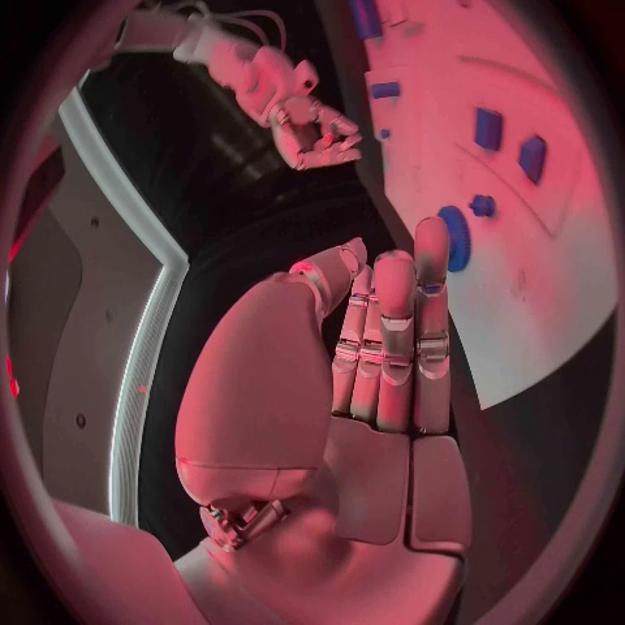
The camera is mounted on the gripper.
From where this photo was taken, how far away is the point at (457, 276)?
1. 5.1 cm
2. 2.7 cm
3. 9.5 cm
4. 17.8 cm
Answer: 4.
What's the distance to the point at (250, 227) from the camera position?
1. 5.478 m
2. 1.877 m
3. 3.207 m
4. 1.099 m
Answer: 4.
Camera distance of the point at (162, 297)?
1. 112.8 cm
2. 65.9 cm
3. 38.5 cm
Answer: 1.
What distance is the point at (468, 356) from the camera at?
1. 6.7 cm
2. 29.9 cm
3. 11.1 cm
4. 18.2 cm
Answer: 4.
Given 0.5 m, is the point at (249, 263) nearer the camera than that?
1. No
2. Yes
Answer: 1.
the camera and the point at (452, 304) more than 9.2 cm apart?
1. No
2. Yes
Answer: 2.
